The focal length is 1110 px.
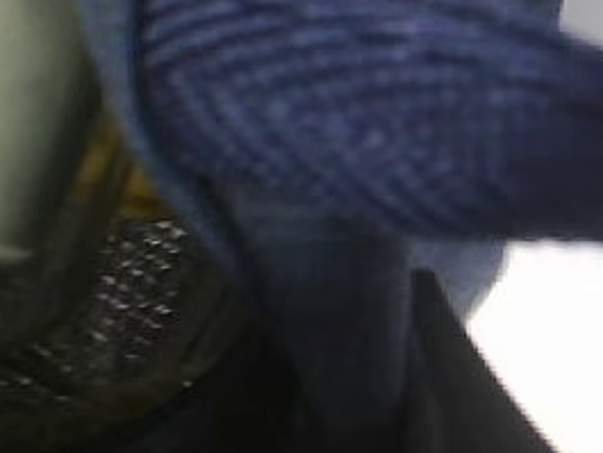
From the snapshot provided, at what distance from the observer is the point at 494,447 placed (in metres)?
0.086

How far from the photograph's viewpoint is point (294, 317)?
0.103 metres

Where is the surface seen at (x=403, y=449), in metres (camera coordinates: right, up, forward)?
(0.008, -0.017, 0.089)

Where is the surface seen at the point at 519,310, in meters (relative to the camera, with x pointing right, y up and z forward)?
(0.054, -0.021, 0.277)

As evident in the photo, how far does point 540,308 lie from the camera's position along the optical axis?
10.83 inches

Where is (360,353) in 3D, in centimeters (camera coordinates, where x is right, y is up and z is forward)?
(0.5, -1.1, 10.0)

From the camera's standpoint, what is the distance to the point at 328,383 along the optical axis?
95 millimetres

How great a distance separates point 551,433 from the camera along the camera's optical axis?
281mm

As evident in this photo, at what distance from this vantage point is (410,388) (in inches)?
3.72

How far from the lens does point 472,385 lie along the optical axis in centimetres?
9.4

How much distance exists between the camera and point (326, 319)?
10.3 centimetres

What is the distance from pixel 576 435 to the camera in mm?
279
